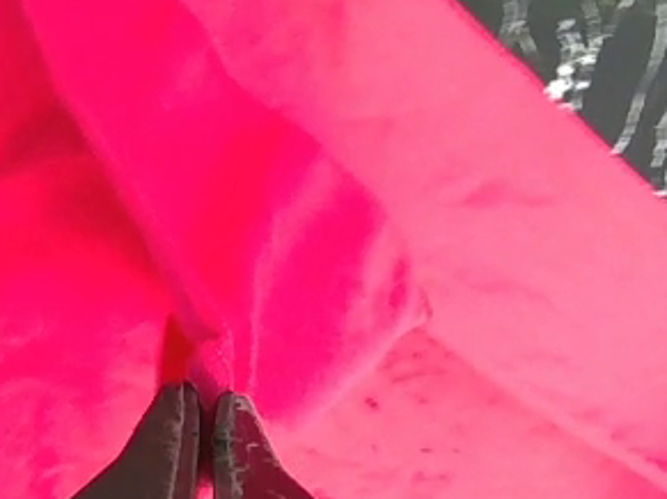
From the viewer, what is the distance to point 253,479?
0.10m

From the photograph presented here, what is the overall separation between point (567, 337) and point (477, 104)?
134 mm

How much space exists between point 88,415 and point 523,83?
0.23 meters

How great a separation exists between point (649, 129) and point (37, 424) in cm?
31.9

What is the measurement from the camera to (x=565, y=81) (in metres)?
0.41

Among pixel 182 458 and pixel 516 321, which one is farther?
pixel 516 321

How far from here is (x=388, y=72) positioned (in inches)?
13.75

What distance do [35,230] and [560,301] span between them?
258 millimetres

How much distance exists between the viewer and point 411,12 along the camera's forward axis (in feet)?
1.15

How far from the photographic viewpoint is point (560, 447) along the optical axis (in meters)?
0.47

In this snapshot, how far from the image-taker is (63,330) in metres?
0.29

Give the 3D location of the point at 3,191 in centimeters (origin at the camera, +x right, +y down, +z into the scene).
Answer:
(-10.4, -1.9, 27.4)

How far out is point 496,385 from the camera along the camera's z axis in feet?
1.42

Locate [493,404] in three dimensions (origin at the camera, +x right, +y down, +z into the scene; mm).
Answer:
(75, 74, 435)

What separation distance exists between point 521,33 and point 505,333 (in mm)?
133

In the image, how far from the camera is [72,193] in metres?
0.28

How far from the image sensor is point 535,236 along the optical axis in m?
0.42

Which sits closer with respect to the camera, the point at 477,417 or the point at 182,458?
the point at 182,458

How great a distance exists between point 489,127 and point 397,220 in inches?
2.32

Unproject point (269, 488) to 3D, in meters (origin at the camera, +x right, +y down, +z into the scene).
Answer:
(-0.008, 0.028, 0.103)
